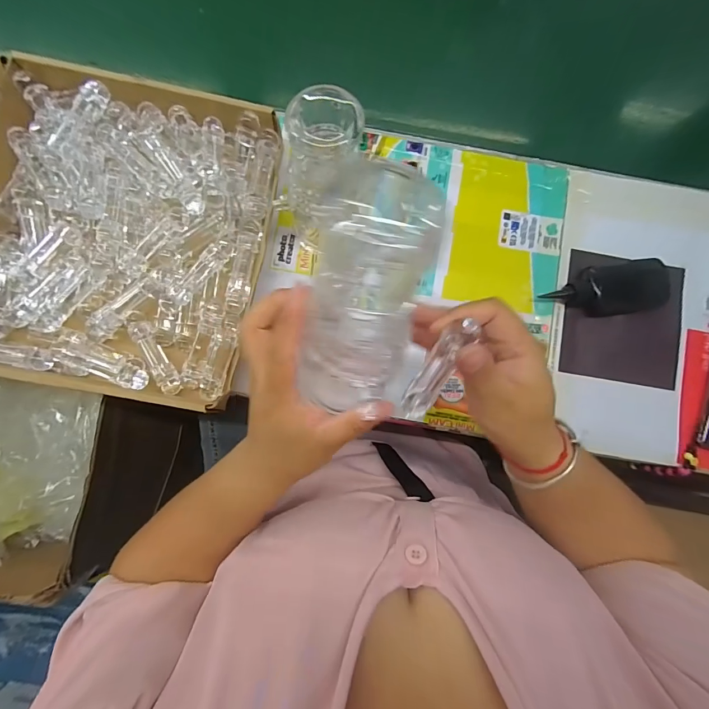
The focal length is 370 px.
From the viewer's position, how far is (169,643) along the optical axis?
22.8 centimetres

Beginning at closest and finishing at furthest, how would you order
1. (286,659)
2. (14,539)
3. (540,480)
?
(286,659) → (540,480) → (14,539)

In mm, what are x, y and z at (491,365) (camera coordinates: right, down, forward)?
(86, 7, 231)

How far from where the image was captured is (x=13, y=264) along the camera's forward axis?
36.0 cm

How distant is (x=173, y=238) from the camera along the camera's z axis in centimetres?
38.4

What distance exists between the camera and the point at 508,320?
234 mm

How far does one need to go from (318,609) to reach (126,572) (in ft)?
0.611

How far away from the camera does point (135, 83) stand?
0.380 meters

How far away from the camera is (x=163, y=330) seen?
0.390 m

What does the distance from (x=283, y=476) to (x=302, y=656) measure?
104mm

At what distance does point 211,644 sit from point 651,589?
308mm

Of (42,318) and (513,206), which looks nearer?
(42,318)

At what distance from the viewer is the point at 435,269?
1.396 ft

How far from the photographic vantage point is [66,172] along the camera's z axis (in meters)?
0.372

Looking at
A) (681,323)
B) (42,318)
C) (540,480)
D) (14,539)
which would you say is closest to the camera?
(540,480)

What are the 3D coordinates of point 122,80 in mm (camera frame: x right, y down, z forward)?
(-236, -278, 376)

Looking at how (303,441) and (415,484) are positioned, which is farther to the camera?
(415,484)

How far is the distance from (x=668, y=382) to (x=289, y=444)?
0.453 metres

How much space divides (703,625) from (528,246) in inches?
14.32

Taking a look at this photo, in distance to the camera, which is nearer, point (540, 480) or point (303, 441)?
point (303, 441)

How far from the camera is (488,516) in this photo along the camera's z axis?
298 mm

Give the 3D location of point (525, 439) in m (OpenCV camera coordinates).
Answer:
(0.115, 0.057, 0.249)

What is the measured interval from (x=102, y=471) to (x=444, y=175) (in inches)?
22.75
